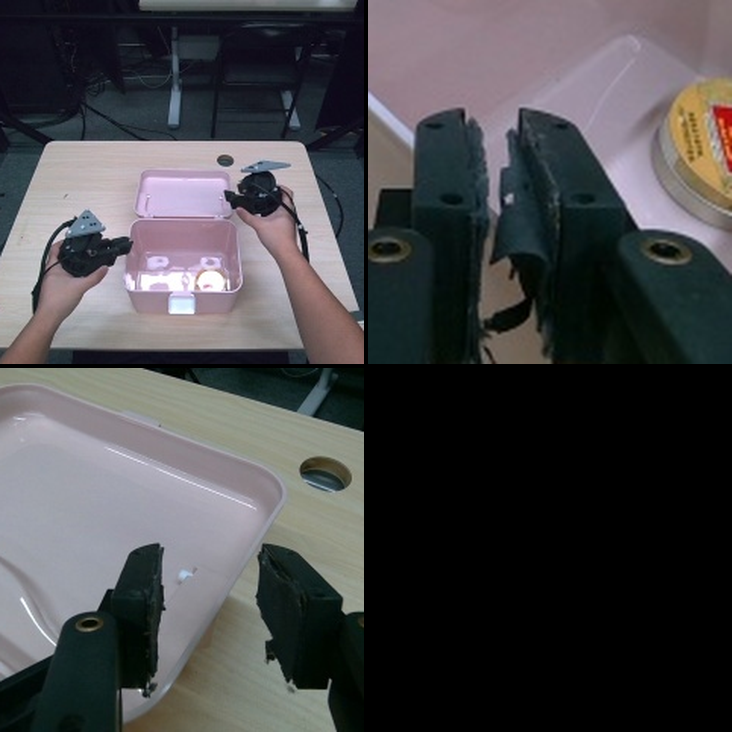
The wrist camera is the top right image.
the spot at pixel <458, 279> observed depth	83 mm.
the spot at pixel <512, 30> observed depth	229 mm.
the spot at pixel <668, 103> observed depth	310 mm.
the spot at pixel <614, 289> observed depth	79 mm.
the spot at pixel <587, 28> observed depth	284 mm.
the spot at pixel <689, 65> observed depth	323 mm.
